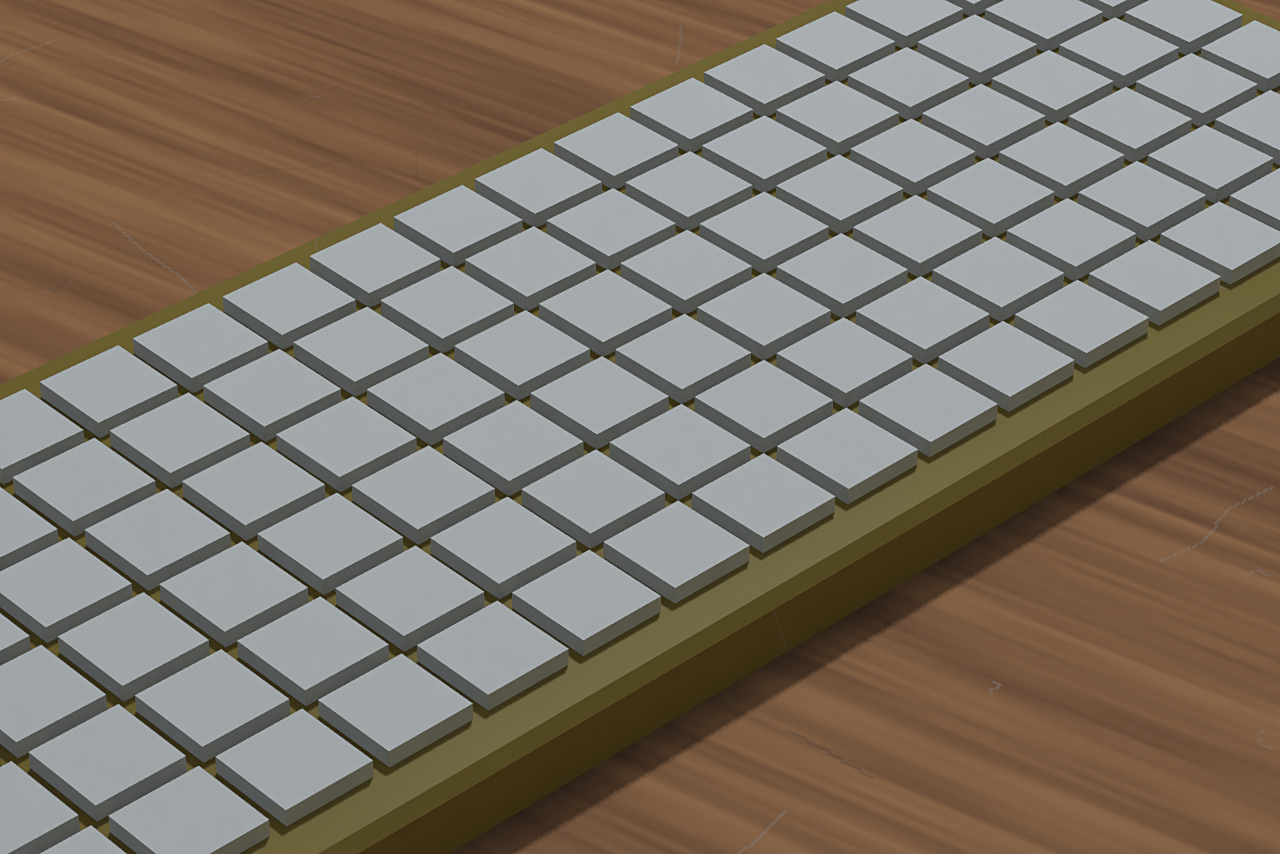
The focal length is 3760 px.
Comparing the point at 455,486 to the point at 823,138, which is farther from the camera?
the point at 823,138

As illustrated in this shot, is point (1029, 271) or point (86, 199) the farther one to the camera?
point (86, 199)

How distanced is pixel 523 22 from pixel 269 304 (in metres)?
0.137

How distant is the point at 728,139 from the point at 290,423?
0.115 meters

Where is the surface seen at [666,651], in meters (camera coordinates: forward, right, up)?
(0.565, 0.004, -0.034)

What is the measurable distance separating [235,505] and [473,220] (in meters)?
0.092

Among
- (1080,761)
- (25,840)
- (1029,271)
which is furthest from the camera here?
(1029,271)

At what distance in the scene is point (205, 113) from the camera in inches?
28.45

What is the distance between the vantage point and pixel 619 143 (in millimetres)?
681

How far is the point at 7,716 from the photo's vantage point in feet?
1.791

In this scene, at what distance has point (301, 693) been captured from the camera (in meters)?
0.553

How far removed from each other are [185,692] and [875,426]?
126mm

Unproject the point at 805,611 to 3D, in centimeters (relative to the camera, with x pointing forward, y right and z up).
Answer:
(58.3, 2.6, -2.9)

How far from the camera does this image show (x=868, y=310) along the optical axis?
636 millimetres

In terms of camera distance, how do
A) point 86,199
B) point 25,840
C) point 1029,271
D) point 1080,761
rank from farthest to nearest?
point 86,199 → point 1029,271 → point 1080,761 → point 25,840

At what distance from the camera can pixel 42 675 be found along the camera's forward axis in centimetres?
55.4

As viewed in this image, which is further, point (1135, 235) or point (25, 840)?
point (1135, 235)

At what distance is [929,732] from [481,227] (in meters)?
0.138

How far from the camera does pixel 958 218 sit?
661 millimetres

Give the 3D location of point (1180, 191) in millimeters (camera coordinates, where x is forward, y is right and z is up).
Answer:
(669, 96, 42)

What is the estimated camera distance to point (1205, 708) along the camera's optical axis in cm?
57.7

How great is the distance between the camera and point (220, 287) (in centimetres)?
64.6

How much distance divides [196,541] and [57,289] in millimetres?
105
